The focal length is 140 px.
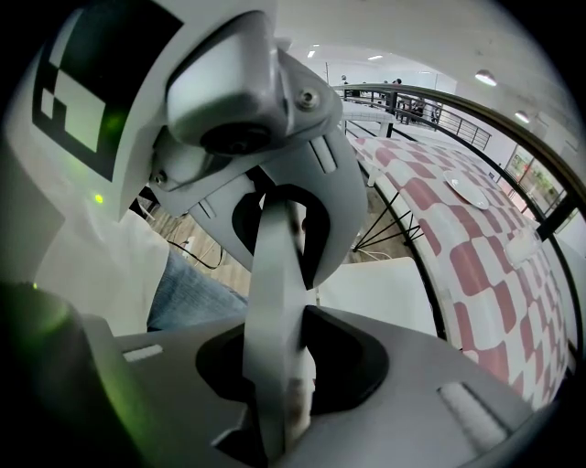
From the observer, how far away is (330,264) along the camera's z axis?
105 mm

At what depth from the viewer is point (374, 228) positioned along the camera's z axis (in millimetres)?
1035

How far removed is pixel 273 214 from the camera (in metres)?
0.08

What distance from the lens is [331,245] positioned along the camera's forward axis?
9.6cm

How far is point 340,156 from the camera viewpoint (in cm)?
6.2

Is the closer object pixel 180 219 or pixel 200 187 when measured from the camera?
pixel 200 187

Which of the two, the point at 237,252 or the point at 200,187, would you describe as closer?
the point at 200,187

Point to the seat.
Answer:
(375, 287)

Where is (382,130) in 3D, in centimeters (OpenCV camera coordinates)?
(74.3, -89.5, 86.5)

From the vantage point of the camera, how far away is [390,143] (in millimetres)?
367

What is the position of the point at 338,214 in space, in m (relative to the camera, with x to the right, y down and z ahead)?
(0.028, -0.014, 0.082)

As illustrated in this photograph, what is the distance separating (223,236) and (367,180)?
1703mm

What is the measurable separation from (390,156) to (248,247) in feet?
1.46

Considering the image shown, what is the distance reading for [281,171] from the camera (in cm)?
6.9

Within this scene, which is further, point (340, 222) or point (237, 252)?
point (237, 252)

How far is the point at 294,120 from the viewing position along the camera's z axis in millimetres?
43

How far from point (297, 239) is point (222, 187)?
0.198ft

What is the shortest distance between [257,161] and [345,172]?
4.6cm
